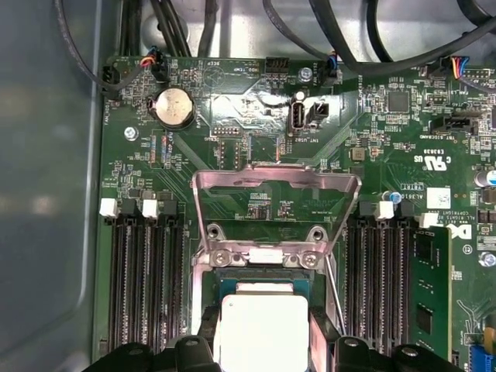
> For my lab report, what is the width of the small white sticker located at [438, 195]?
around 1.4 cm
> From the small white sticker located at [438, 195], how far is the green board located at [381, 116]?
around 5.3 cm
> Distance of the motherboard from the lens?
around 16.9 cm
